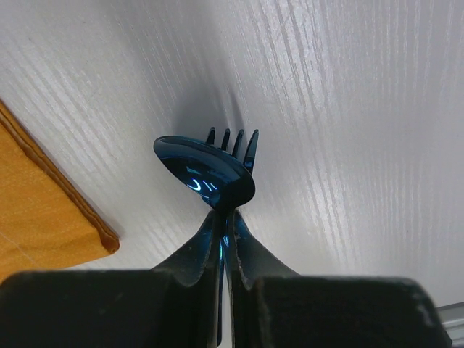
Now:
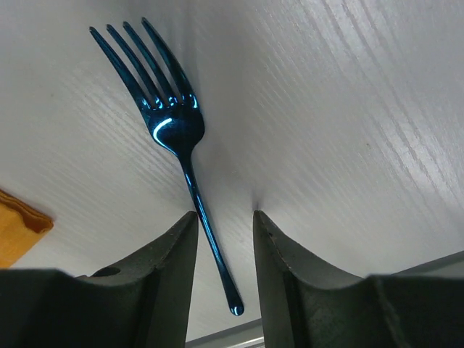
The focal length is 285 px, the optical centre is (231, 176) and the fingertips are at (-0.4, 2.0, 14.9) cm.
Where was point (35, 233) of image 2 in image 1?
[106, 251]
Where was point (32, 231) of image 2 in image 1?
[104, 249]
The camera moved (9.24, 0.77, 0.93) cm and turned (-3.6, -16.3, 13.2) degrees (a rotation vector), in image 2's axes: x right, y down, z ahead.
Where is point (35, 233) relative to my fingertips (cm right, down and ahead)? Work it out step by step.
Same point in image 1: (106, 251)
Lens distortion: small
Corrected for the turn = (106, 251) rotated by (3.6, 16.3, -13.2) degrees = (211, 243)
Disparity in x = 211 − 35 = 176 px
Pixels from centre = 211 − 231 = -20 px
Depth = (focal length × move right − pixels from centre × move ahead) ÷ disparity = (285 × 9.24 − (-20) × 0.93) ÷ 176 = (2633.4 − (-18.6)) ÷ 176 = 2652 ÷ 176 = 15.1 cm
Right of the camera ≈ -10.6 cm
Down from the camera ≈ 3.0 cm
Offset = (right, down, depth) − fingertips = (-10.6, 3.0, 15.1) − (-0.4, 2.0, 14.9) = (-10.2, 1.0, 0.2) cm
Between the fingers? no
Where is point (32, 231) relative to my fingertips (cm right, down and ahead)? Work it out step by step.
Same point in image 1: (104, 249)
Lens distortion: small
Corrected for the turn = (104, 249) rotated by (3.6, 16.3, -13.2) degrees = (209, 242)
Disparity in x = 209 − 32 = 177 px
Pixels from centre = 209 − 231 = -22 px
Depth = (focal length × move right − pixels from centre × move ahead) ÷ disparity = (285 × 9.24 − (-22) × 0.93) ÷ 177 = (2633.4 − (-20.46)) ÷ 177 = 2653.86 ÷ 177 = 15.0 cm
Right of the camera ≈ -10.7 cm
Down from the camera ≈ 2.9 cm
Offset = (right, down, depth) − fingertips = (-10.7, 2.9, 15.0) − (-0.4, 2.0, 14.9) = (-10.3, 0.9, 0.1) cm
Between the fingers? no
